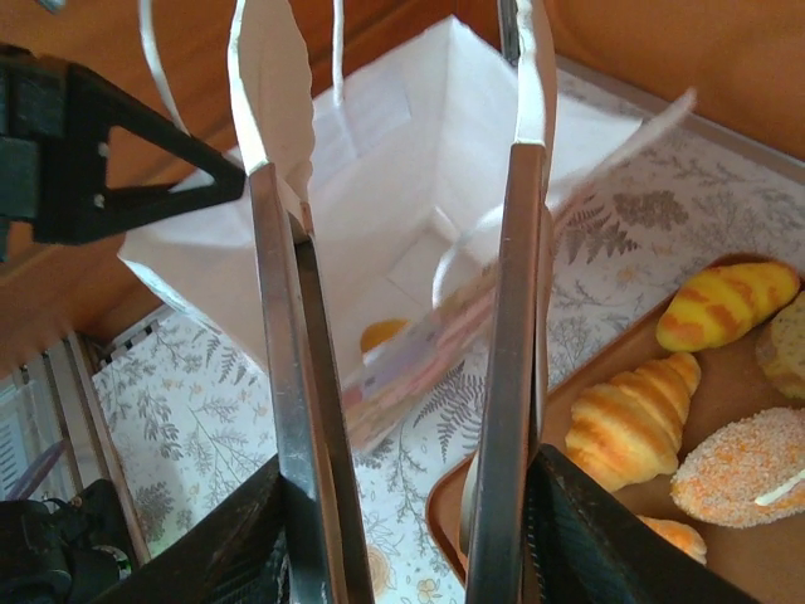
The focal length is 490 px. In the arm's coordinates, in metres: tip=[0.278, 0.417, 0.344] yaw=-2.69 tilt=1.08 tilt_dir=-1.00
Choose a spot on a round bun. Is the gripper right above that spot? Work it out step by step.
Round bun: at (750, 459)
Where the gripper would land: (516, 589)
Offset right in the picture: about 0.164 m
Offset up in the picture: about 0.065 m
Picture right, in the arm's axes = (cos(yaw), sin(yaw)) = (cos(-2.69), sin(-2.69)) = (-0.900, -0.436)
Picture up, in the arm's axes = (-sin(yaw), cos(yaw)) = (0.436, -0.900)
Move = offset right * picture right + offset up * picture up = 0.164 * (-0.900, -0.436) + 0.065 * (0.436, -0.900) = (-0.119, -0.130) m
New position = tip + move = (0.278, 0.417) + (-0.119, -0.130) = (0.159, 0.287) m
Length of the move = sqrt((-0.119)^2 + (-0.130)^2) = 0.176 m
Lined up (within 0.02 m)? 0.176 >= 0.02, so no
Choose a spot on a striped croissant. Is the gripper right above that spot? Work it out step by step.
Striped croissant: at (627, 420)
Where the gripper would land: (516, 589)
Offset right in the picture: about 0.097 m
Offset up in the picture: about 0.101 m
Picture right, in the arm's axes = (cos(yaw), sin(yaw)) = (cos(-2.69), sin(-2.69)) = (-0.900, -0.436)
Picture up, in the arm's axes = (-sin(yaw), cos(yaw)) = (0.436, -0.900)
Move = offset right * picture right + offset up * picture up = 0.097 * (-0.900, -0.436) + 0.101 * (0.436, -0.900) = (-0.043, -0.133) m
New position = tip + move = (0.278, 0.417) + (-0.043, -0.133) = (0.235, 0.284) m
Length of the move = sqrt((-0.043)^2 + (-0.133)^2) = 0.140 m
Lined up (within 0.02 m)? 0.140 >= 0.02, so no
